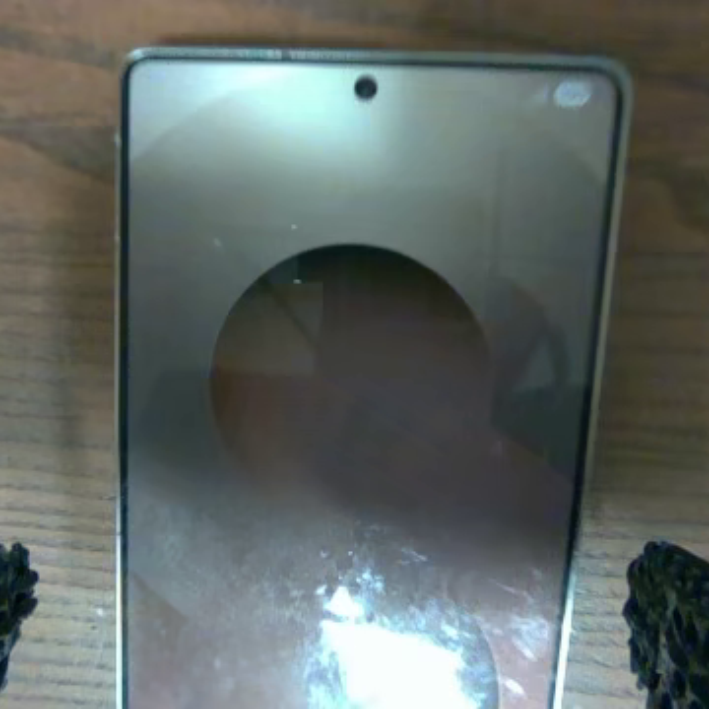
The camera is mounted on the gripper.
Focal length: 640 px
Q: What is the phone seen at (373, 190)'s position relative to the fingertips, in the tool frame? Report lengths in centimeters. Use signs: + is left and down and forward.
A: -0.8, -5.2, +2.9
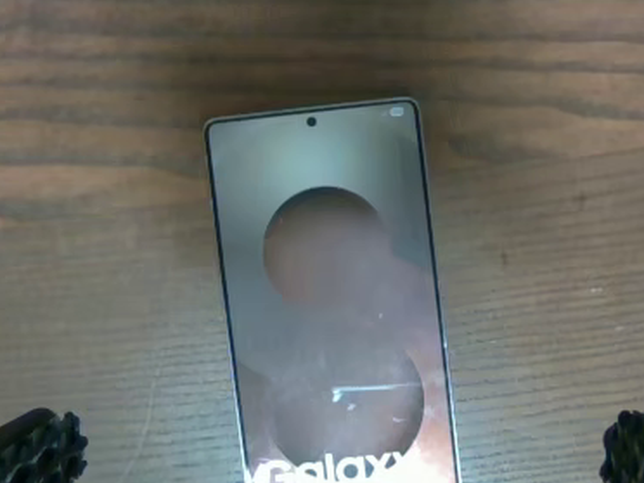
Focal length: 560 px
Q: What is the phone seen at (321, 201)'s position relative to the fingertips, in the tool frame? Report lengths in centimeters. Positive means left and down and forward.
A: +0.7, +0.0, +11.2
